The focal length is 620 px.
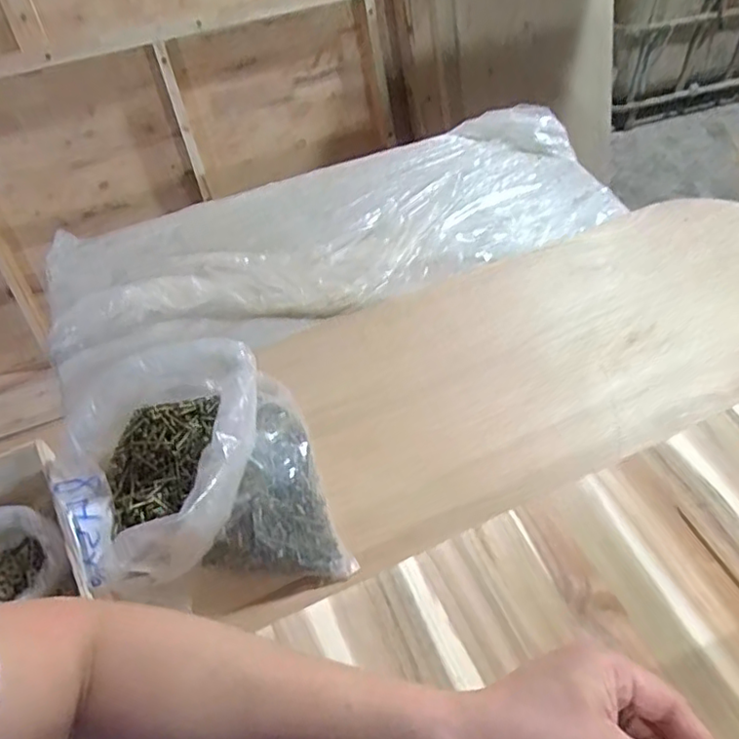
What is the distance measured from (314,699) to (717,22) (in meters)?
2.450

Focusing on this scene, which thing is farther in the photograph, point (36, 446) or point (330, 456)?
point (330, 456)

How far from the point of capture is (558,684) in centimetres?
29.5

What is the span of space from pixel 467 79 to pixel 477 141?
46.5 centimetres

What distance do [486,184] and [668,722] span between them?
780 mm

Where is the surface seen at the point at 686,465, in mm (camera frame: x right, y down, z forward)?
(284, 86, 556)

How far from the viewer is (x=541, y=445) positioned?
0.606m

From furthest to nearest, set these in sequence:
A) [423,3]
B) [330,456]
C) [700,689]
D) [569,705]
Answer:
1. [423,3]
2. [330,456]
3. [700,689]
4. [569,705]

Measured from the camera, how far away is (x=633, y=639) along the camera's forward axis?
476mm

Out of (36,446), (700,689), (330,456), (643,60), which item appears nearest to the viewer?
(700,689)

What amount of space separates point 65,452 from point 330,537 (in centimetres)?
23.7

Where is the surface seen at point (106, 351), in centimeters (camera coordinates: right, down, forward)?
(-32.9, -2.3, 77.8)

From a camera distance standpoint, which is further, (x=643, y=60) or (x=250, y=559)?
(x=643, y=60)

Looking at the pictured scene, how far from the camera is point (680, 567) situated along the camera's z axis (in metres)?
0.511

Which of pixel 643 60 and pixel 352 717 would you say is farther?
pixel 643 60

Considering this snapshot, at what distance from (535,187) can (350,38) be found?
2.186ft

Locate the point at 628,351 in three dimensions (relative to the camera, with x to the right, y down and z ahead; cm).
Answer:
(28.0, -2.0, 67.3)

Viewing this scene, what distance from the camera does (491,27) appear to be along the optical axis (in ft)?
4.382

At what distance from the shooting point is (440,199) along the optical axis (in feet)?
2.990

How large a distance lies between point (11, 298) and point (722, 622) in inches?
52.93

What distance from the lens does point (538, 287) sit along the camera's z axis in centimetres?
73.0

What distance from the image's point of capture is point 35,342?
4.369ft

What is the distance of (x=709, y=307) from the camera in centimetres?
71.0
